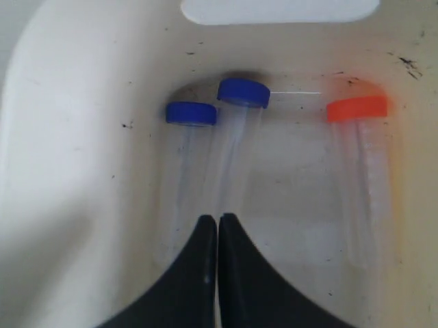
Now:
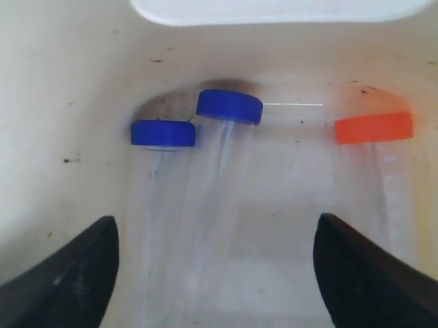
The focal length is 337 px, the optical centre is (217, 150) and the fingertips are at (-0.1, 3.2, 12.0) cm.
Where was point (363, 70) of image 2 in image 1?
[345, 62]
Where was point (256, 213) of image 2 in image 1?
[264, 180]
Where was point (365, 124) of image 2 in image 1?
[348, 104]
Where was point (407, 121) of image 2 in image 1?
[382, 103]
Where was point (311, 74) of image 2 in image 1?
[306, 66]
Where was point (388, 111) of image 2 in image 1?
[367, 95]
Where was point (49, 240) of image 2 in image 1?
[112, 181]
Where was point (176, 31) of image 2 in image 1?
[208, 29]
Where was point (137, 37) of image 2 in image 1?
[180, 33]
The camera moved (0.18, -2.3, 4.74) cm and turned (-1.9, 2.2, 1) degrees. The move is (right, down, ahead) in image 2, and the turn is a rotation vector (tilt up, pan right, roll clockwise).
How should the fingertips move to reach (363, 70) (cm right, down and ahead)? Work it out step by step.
In image 1: (345, 62)
Lens distortion: small
With the camera's turn undone = (345, 62) rotated by (1.9, -2.2, -1) degrees = (330, 49)
Shift in x = 330 - 363 = -33 px
Pixels from centre = 330 - 217 = 113 px
Depth = (focal length · move right - pixels from centre · move ahead) / shift = (337 · 0.18 - 113 · 4.74) / (-33) = (60.66 - 535.62) / (-33) = -474.96 / (-33) = 14.4 cm
Right of the camera = (x - centre x) · depth / focal length = (363 - 217) · 14.4 / 337 = 6.2 cm
Down from the camera = (y - centre y) · depth / focal length = (70 - 150) · 14.4 / 337 = -3.4 cm
From the fingertips = (right, down, depth) - fingertips = (6.2, -3.4, 14.4) - (-0.1, 3.2, 12.0) = (6.3, -6.6, 2.4) cm
Between the fingers? no
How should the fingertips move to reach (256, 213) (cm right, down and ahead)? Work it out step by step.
In image 1: (264, 180)
Lens distortion: small
With the camera's turn undone = (264, 180) rotated by (1.9, -2.2, -1) degrees = (251, 168)
Shift in y = 168 - 213 = -45 px
Pixels from centre = 168 - 150 = 18 px
Depth = (focal length · move down - pixels from centre · move ahead) / shift = (337 · (-2.3) - 18 · 4.74) / (-45) = (-775.1 - 85.32) / (-45) = -860.42 / (-45) = 19.1 cm
Right of the camera = (x - centre x) · depth / focal length = (256 - 217) · 19.1 / 337 = 2.2 cm
Down from the camera = (y - centre y) · depth / focal length = (213 - 150) · 19.1 / 337 = 3.6 cm
From the fingertips = (right, down, depth) - fingertips = (2.2, 3.6, 19.1) - (-0.1, 3.2, 12.0) = (2.3, 0.4, 7.1) cm
Between the fingers? no
